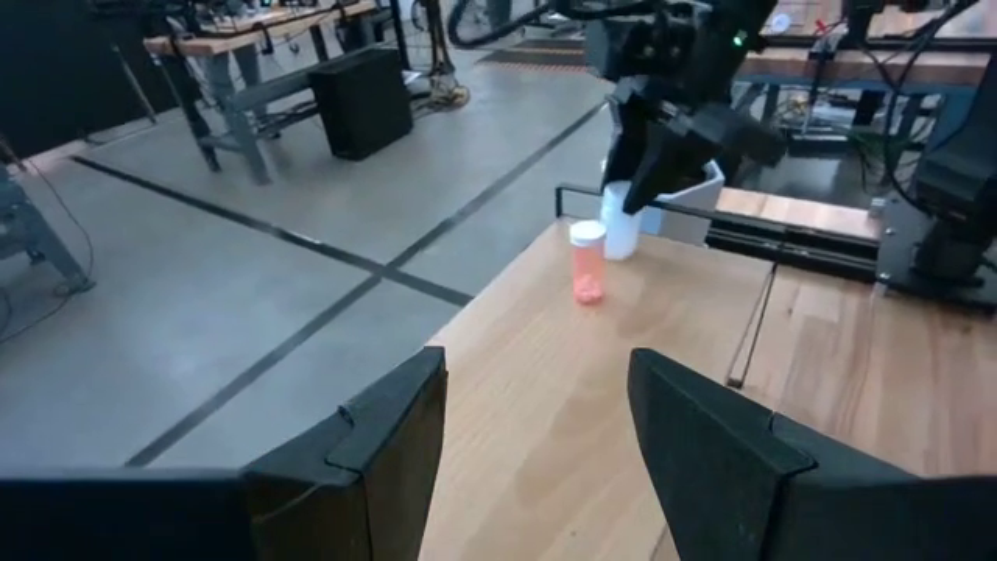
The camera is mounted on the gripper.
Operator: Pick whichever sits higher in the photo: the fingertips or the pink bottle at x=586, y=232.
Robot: The pink bottle at x=586, y=232.
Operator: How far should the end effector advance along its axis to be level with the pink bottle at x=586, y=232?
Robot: About 0.260m.
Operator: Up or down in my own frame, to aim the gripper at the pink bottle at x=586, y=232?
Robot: Down.
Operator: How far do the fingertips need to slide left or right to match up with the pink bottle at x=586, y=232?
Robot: 0.050m right.
